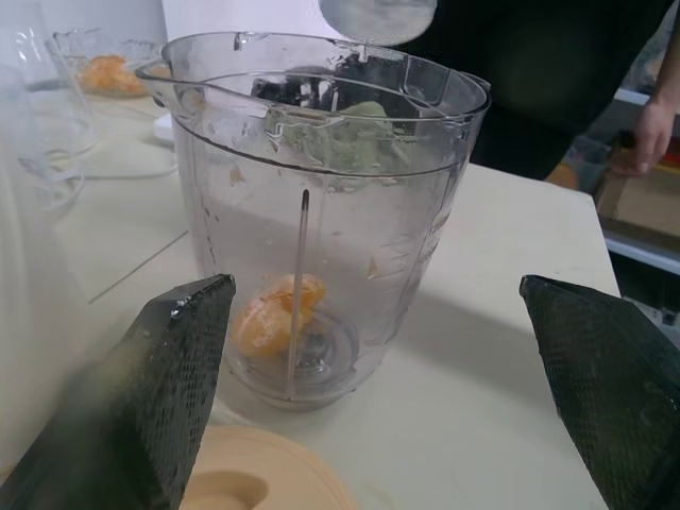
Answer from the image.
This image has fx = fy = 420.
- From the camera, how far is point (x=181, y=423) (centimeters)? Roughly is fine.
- Approximately 7cm
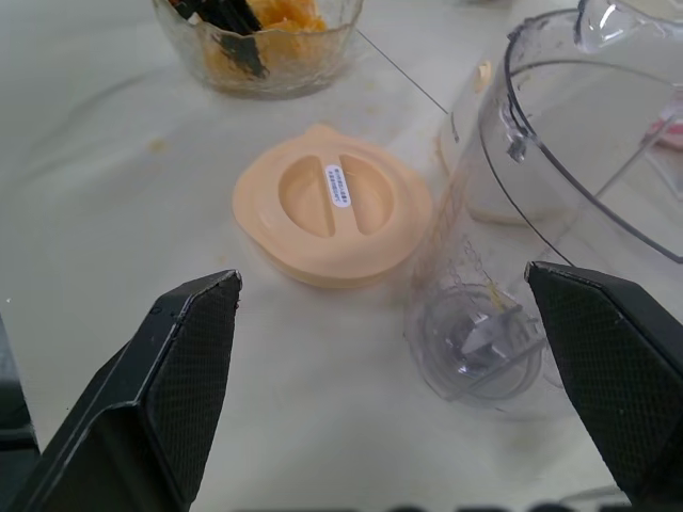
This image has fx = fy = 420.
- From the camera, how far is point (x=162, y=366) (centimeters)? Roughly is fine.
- Approximately 6cm
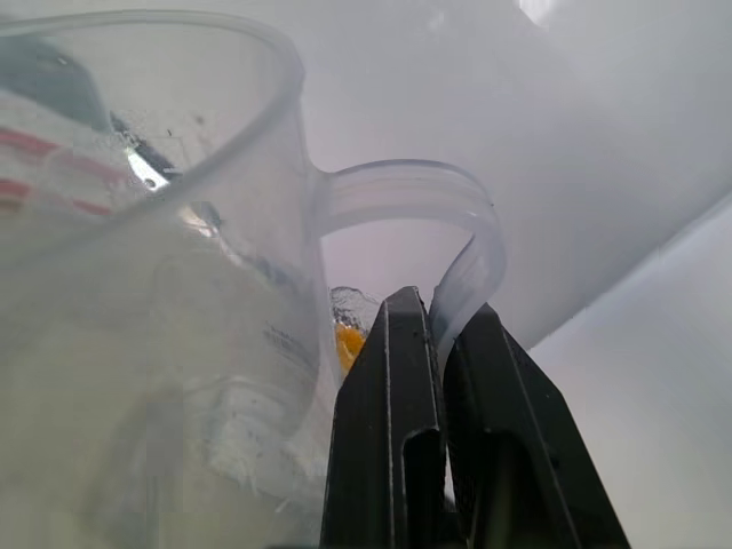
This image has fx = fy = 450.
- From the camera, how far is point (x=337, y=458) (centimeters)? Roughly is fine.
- Approximately 6cm
